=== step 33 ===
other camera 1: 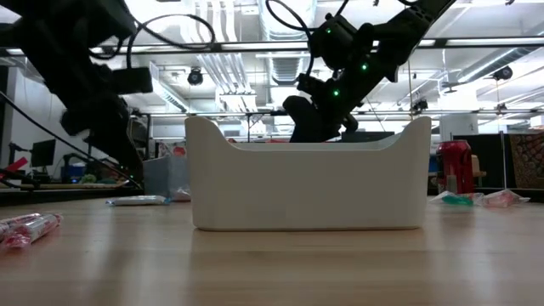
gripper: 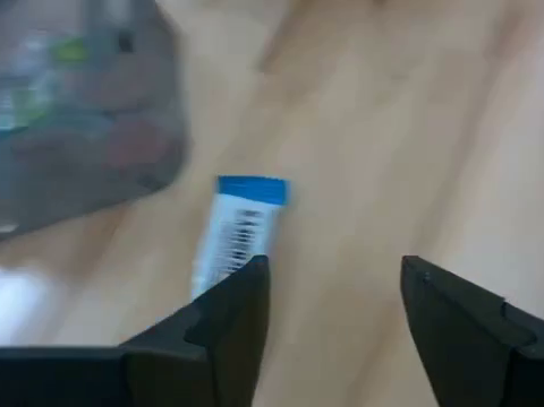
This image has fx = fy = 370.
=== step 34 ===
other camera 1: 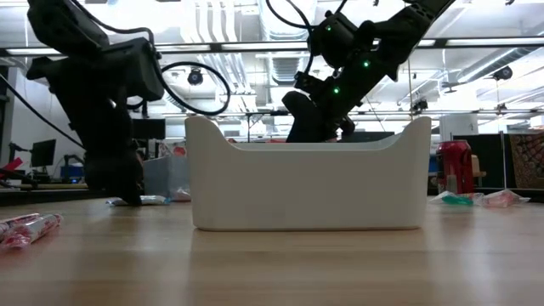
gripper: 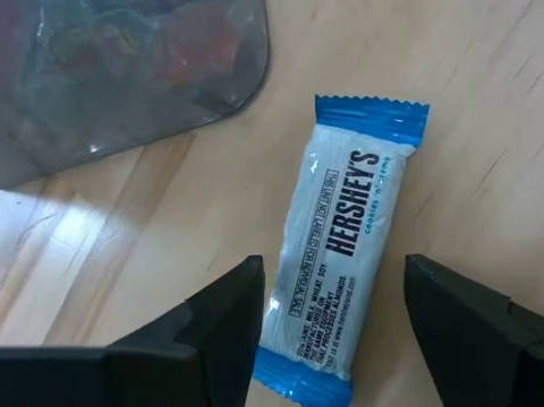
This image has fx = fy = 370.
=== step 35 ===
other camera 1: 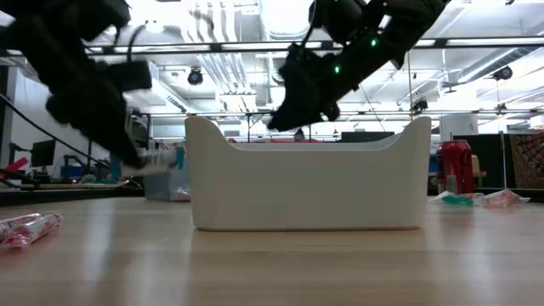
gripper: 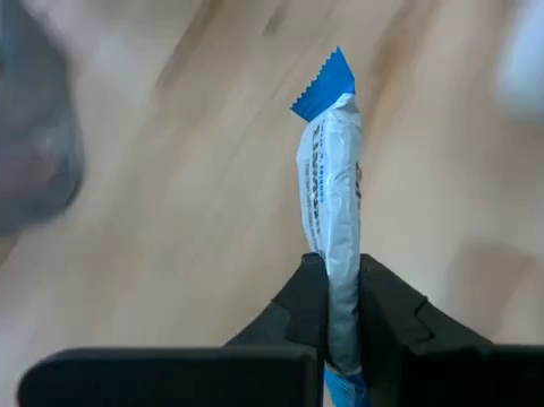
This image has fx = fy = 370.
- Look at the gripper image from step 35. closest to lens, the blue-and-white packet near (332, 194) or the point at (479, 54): The blue-and-white packet near (332, 194)
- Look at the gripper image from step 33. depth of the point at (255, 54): 20.6 cm
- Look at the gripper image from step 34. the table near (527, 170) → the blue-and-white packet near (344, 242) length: 4.9 cm
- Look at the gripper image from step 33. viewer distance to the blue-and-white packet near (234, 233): 16.6 cm
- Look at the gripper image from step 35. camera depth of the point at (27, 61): 18.2 cm
